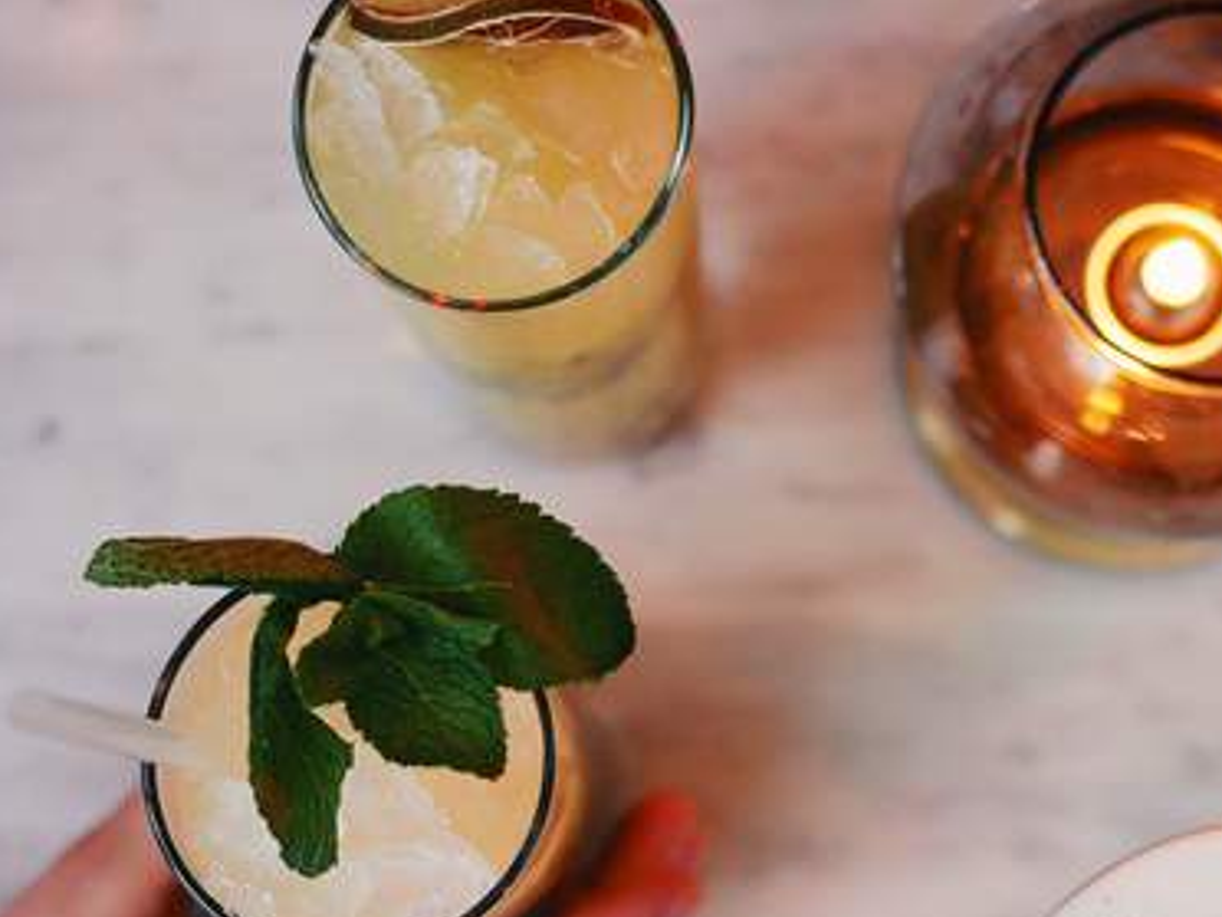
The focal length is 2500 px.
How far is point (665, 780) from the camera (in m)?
0.496
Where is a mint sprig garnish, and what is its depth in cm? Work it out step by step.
Pixel: (399, 639)
Opposite edges: (90, 580), (622, 586)
Apparent size = √((622 - 90)² + (586 - 580)²) = 532 px
Actual size ≈ 8.0 cm
Distance = focal length × actual size / apparent size = 2500 × 8.0 / 532 = 37.6 cm
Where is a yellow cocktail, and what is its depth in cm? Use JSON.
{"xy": [517, 172], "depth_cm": 41.6}
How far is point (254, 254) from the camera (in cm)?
49.8
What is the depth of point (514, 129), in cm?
41.7
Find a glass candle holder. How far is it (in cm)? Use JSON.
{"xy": [1177, 264], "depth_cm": 46.3}
